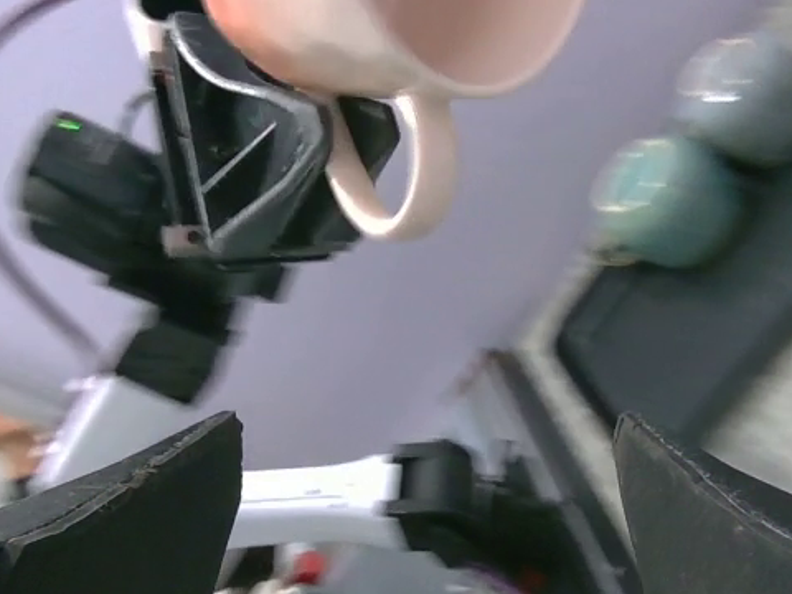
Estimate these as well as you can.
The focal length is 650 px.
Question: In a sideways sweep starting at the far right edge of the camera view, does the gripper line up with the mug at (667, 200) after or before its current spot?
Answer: Before.

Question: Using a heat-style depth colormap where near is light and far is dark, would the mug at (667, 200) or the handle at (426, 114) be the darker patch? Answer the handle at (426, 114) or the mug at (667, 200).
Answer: The mug.

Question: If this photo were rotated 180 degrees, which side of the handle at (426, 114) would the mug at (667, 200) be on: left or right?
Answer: Left.

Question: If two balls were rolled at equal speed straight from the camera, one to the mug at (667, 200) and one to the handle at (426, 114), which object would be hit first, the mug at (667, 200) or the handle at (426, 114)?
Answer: The handle.

